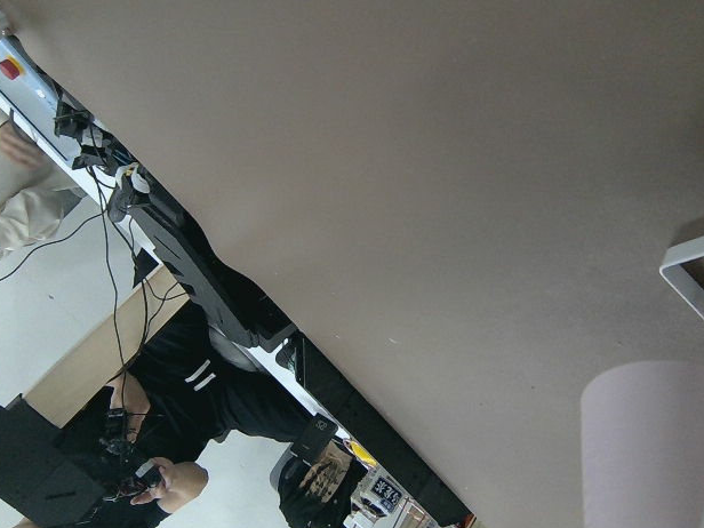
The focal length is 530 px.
Of the surface at x=624, y=190 and the surface at x=340, y=342, the one with the larger depth is the surface at x=340, y=342.
The surface at x=350, y=416 sits 0.724 m from the camera.
Of the surface at x=694, y=413 and the surface at x=280, y=31, the one in front from the camera's view is the surface at x=694, y=413.
Of the surface at x=309, y=164 and the surface at x=701, y=512, the one nearer the lens is the surface at x=701, y=512.
The 3D distance between the surface at x=694, y=413 and the surface at x=350, y=416 comes to 0.568 m.
